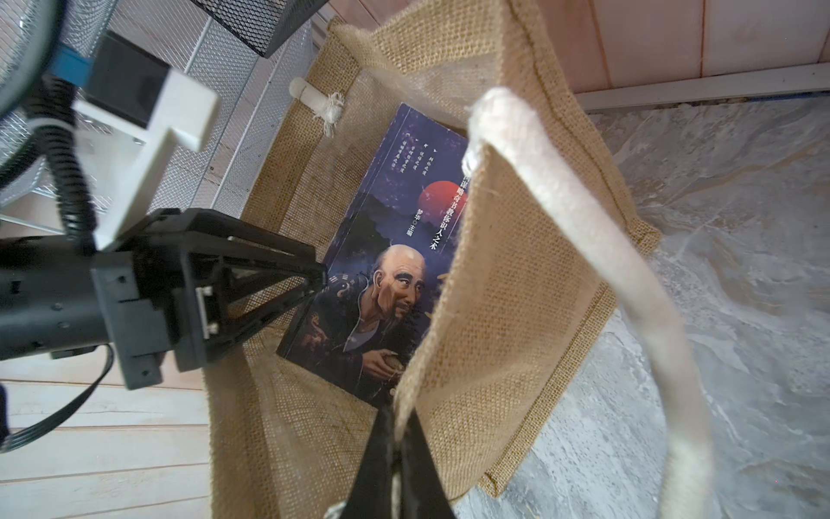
the navy book ahead of fingertips along the gripper's axis - 0.098 meters
L/R of the navy book w.r.t. gripper - left
